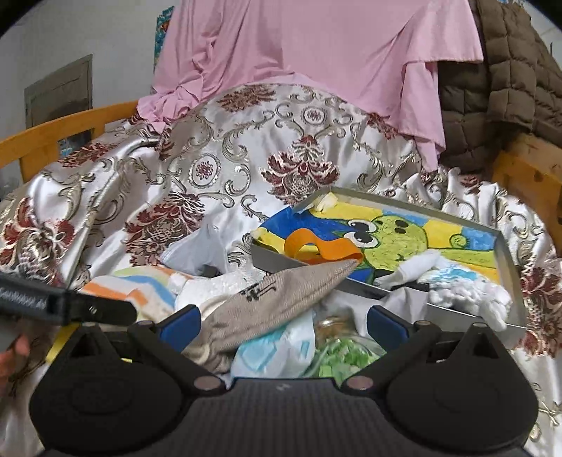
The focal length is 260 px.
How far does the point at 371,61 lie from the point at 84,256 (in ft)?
3.347

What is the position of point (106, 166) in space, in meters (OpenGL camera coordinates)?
(-0.288, 0.126, -0.337)

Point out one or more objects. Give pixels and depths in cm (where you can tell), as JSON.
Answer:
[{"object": "orange band", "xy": [316, 248]}, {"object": "green-filled bag", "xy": [347, 355], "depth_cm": 17.8}, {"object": "blue-white packet", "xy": [277, 347], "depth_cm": 14.6}, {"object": "pink sheet", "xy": [316, 52], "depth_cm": 75.3}, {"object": "brown quilted jacket", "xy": [498, 77]}, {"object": "beige drawstring pouch", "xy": [277, 299], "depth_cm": 17.5}]

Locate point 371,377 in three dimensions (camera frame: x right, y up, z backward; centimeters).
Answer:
(2.3, -3.4, -5.8)

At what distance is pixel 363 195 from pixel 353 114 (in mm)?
249

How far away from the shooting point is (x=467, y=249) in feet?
1.131

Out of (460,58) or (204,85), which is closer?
(460,58)

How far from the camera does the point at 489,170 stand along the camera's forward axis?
1.651ft

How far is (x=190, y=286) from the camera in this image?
0.220 metres

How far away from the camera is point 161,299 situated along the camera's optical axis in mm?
195

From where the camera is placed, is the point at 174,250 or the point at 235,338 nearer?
the point at 235,338

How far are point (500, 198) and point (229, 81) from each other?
94.6 cm

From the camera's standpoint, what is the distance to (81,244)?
0.248 metres

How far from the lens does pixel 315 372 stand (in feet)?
0.541

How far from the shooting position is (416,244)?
0.366 meters

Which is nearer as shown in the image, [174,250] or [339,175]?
[174,250]

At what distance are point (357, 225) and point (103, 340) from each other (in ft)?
1.327

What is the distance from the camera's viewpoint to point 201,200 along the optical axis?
16.90 inches
